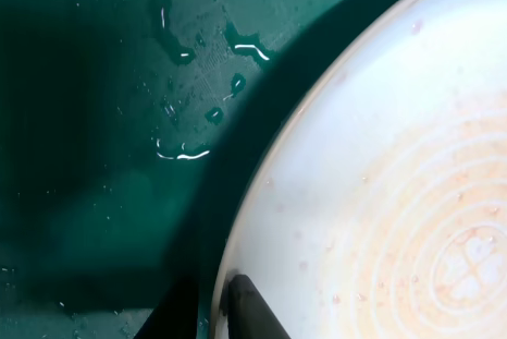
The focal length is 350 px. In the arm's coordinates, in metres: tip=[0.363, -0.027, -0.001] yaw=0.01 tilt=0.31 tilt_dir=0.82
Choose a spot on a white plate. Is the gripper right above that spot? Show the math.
White plate: pixel (393, 246)
Going straight down, the gripper lands at: (207, 286)
Offset right in the picture: about 0.057 m
Offset up in the picture: about 0.007 m
Picture right, in the arm's axes = (cos(yaw), sin(yaw)) = (cos(0.01), sin(0.01)) = (1.000, 0.010)
Picture up, in the arm's axes = (-sin(yaw), cos(yaw)) = (-0.010, 1.000)
Move = offset right * picture right + offset up * picture up = 0.057 * (1.000, 0.010) + 0.007 * (-0.010, 1.000) = (0.057, 0.008) m
Target = tip + move = (0.363, -0.027) + (0.057, 0.008) = (0.420, -0.019) m
Distance to move = sqrt(0.057^2 + 0.008^2) = 0.058 m
Lined up (within 0.02 m)? 0.058 >= 0.02, so no
